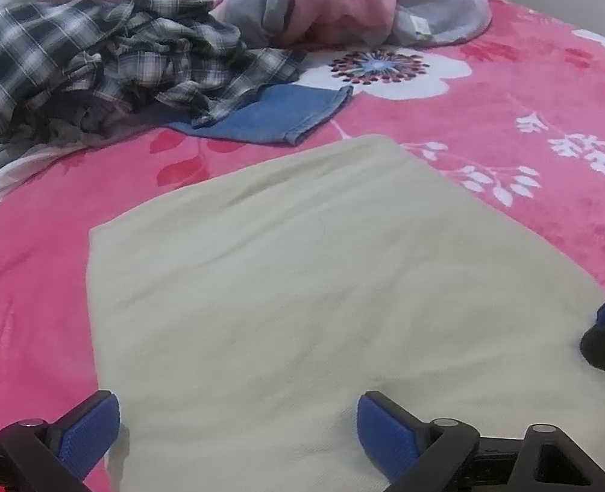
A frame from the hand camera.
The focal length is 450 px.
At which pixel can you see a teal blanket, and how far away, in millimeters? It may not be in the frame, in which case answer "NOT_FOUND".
NOT_FOUND
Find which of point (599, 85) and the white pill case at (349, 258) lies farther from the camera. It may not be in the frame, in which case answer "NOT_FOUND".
NOT_FOUND
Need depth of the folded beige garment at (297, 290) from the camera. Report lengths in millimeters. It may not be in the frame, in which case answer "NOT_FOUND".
I'd estimate 204 millimetres.
